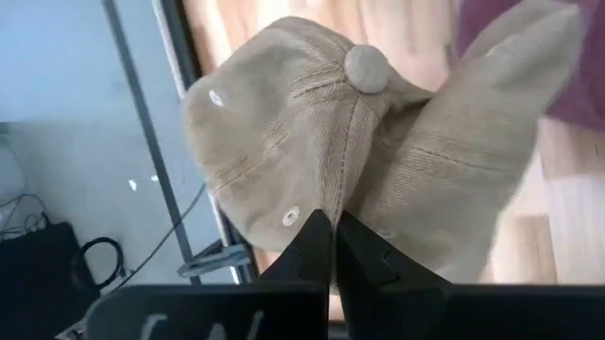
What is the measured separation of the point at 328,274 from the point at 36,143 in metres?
2.511

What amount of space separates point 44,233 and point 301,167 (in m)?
2.396

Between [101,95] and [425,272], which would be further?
[101,95]

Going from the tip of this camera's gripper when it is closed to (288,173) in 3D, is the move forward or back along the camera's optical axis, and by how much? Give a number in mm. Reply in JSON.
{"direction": "forward", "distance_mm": 23}

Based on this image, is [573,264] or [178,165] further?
[178,165]

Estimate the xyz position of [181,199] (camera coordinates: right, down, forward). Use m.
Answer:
(-0.646, 0.139, 1.588)

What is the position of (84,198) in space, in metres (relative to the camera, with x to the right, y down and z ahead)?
(-1.352, 0.158, 1.858)

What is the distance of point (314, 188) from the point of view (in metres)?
0.114

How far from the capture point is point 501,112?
114mm

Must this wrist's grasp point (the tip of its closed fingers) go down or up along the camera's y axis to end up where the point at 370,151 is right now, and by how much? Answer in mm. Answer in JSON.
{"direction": "up", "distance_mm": 28}

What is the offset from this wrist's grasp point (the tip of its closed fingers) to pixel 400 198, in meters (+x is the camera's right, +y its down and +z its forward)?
(0.025, -0.010, 0.004)

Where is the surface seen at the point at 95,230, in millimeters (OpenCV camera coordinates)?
(-1304, 361, 1889)

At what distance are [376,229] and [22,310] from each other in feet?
7.463

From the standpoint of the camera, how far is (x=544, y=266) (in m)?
0.261

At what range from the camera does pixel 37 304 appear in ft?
5.500

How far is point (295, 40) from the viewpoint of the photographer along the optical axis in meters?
0.124

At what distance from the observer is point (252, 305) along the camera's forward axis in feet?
0.116

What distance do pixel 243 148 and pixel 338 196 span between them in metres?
0.058

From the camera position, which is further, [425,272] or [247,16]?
[247,16]

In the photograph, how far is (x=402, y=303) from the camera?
4.9 cm

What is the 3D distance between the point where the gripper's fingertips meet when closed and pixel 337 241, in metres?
0.021

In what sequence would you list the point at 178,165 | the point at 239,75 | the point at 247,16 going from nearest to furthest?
the point at 239,75
the point at 247,16
the point at 178,165

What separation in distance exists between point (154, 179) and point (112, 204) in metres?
0.393

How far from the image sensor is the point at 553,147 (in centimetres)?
24.0

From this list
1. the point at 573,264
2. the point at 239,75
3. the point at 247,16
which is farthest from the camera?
the point at 247,16

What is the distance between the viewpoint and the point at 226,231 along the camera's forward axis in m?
0.370
